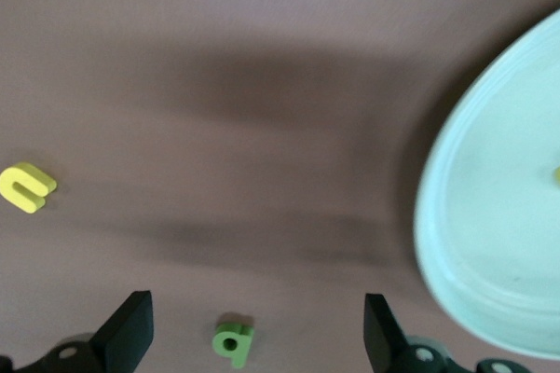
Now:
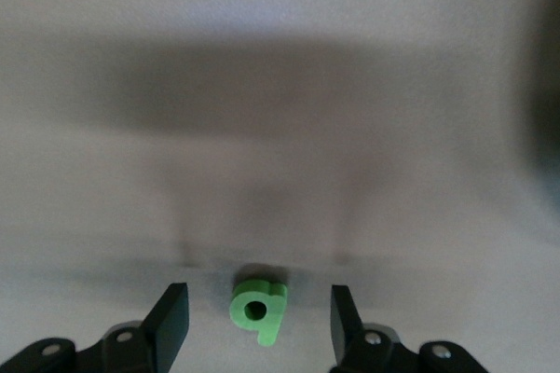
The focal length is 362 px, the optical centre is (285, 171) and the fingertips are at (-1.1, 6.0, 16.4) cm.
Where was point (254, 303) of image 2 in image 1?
[229, 339]
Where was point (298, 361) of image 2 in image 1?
out of view
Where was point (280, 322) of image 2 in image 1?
[247, 353]
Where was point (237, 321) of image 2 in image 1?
[217, 350]
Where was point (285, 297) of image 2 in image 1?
[251, 337]
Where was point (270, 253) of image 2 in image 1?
[242, 306]
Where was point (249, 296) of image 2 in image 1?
[226, 334]
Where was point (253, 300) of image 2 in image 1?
[229, 337]
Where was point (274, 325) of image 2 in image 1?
[243, 355]
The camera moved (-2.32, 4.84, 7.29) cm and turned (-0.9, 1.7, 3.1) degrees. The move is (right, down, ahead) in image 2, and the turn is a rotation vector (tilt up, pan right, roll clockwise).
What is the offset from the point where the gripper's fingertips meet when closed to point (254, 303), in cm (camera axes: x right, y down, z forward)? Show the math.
Same point in image 1: (229, 339)
Lens distortion: small
With the camera's turn undone = (229, 339) rotated by (0.9, -1.7, -3.1) degrees = (227, 336)
Disparity in y = 336 - 303 = 33 px
Pixels from centre = 336 - 171 = 165 px
Depth = (focal length · move down - pixels from centre · move ahead) / disparity = (362 · 4.84 - 165 · 7.29) / 33 = (1752.08 - 1202.85) / 33 = 549.23 / 33 = 16.6 cm
Right of the camera = (x - centre x) · depth / focal length = (254 - 285) · 16.6 / 362 = -1.4 cm
Down from the camera = (y - centre y) · depth / focal length = (303 - 171) · 16.6 / 362 = 6.1 cm
From the fingertips = (right, down, depth) - fingertips = (-1.4, 6.1, 16.6) - (-1.1, 6.0, 16.4) = (-0.3, 0.1, 0.2) cm
Would the fingertips close on that exact spot? yes
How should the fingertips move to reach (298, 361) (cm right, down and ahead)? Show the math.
Same point in image 1: out of view, so can't triangulate
Depth ≈ 18.1 cm
Right of the camera = (x - centre x) · depth / focal length = (298 - 285) · 18.1 / 362 = 0.7 cm
Down from the camera = (y - centre y) · depth / focal length = (361 - 171) · 18.1 / 362 = 9.5 cm
From the fingertips = (right, down, depth) - fingertips = (0.7, 9.5, 18.1) - (-1.1, 6.0, 16.4) = (1.8, 3.5, 1.7) cm
Would the fingertips close on that exact spot? no
